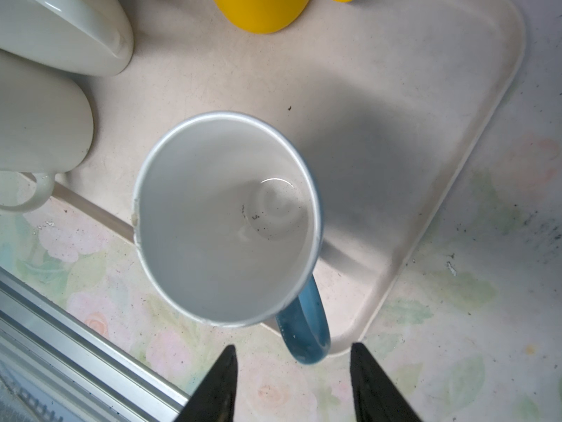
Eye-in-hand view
**Question:** Estimate how far from the lens the spot at pixel <131, 103> is. Answer in a sentence.
**Answer:** From where the picture was taken, the spot at pixel <131, 103> is about 22.0 centimetres away.

**Question:** How far does the camera sit from the spot at pixel <508, 102>? Tell me briefly.
**Answer:** The depth of the spot at pixel <508, 102> is 16.5 centimetres.

**Question:** For the spot at pixel <182, 340> and the spot at pixel <280, 197>, whose distance to the camera is larger? Answer in a sentence.
**Answer:** Between the spot at pixel <182, 340> and the spot at pixel <280, 197>, the more distant from the lens is the spot at pixel <182, 340>.

**Question:** In three-dimensional space, how far apart are the spot at pixel <131, 103> and the spot at pixel <182, 340>? Answer in a sentence.
**Answer:** The direct distance between the spot at pixel <131, 103> and the spot at pixel <182, 340> works out to 20.9 centimetres.

**Question:** Is the spot at pixel <403, 160> nearer the camera than the spot at pixel <40, 305>, or is it the reverse? Answer in a sentence.
**Answer:** In the depth comparison of the spot at pixel <403, 160> and the spot at pixel <40, 305>, the closer one is the spot at pixel <403, 160>.

**Question:** I want to know how far the spot at pixel <403, 160> is from the spot at pixel <508, 102>. Answer in a sentence.
**Answer:** The spot at pixel <508, 102> lies at a distance from the spot at pixel <403, 160> of about 7.9 centimetres.

**Question:** Find the real distance, not the image one, between the spot at pixel <40, 305> and the spot at pixel <280, 197>. Answer in a sentence.
**Answer:** The estimated distance from the spot at pixel <280, 197> to the spot at pixel <40, 305> is 28.0 centimetres.

**Question:** Tell me how far into the scene the spot at pixel <440, 32> sits, measured from the camera. Answer in a sentence.
**Answer:** The camera depth at the spot at pixel <440, 32> is 17.0 centimetres.

